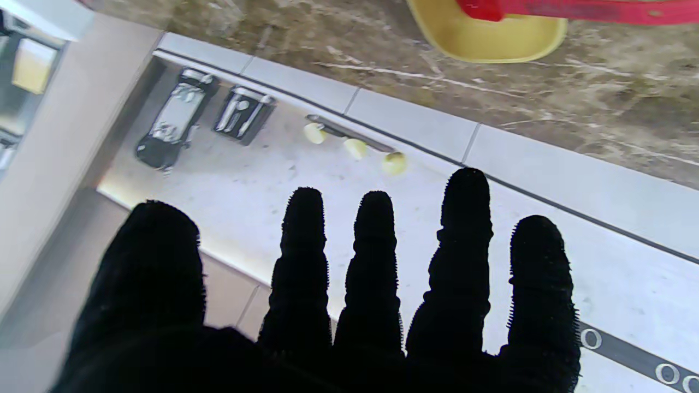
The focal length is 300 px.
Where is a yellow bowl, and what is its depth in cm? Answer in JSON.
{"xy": [515, 40], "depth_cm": 21.0}
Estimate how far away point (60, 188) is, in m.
0.646
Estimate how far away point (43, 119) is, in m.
0.695
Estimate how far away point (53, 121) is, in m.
0.688
